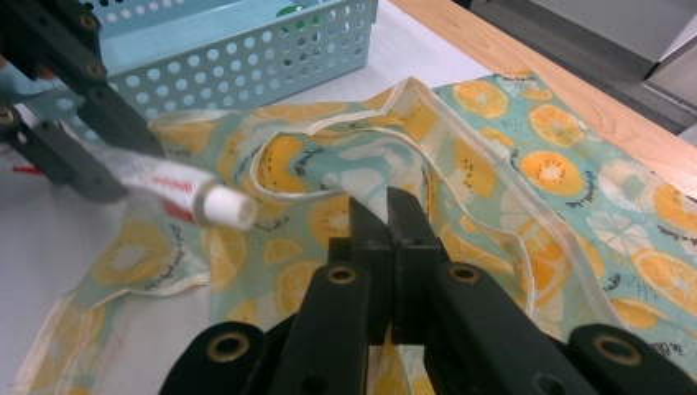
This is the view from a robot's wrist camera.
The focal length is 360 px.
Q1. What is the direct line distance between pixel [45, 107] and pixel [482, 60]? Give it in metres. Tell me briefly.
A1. The Euclidean distance from pixel [45, 107] to pixel [482, 60] measures 0.405 metres.

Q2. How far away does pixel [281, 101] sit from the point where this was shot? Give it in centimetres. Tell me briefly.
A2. Seen from the camera, pixel [281, 101] lies at a depth of 33.7 centimetres.

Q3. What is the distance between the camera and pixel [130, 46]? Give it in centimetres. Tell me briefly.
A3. The estimated depth of pixel [130, 46] from the camera is 38.5 centimetres.

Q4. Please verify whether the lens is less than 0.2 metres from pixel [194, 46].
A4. no

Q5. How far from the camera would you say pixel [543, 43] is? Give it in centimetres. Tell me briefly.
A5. The range from the camera to pixel [543, 43] is 150.4 centimetres.

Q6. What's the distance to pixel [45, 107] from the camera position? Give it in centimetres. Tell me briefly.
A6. Measured from the camera, pixel [45, 107] is 22.9 centimetres away.

